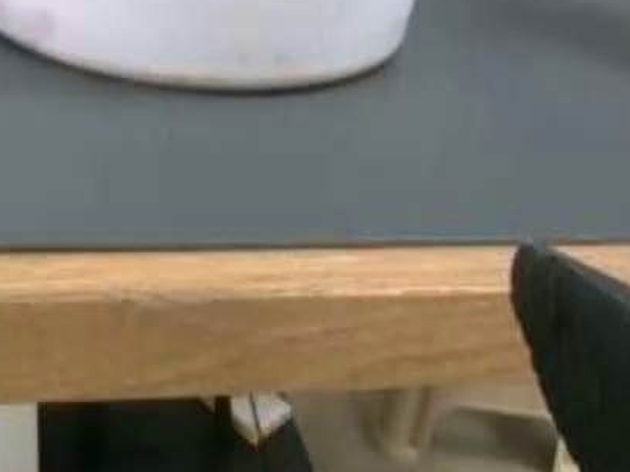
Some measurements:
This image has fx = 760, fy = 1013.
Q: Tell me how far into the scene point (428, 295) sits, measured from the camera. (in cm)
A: 21.6
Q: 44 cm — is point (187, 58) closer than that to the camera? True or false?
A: True.
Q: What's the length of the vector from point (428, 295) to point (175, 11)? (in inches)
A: 4.6
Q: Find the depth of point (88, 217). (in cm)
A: 20.4
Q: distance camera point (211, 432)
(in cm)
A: 128.6
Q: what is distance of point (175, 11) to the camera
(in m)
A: 0.264
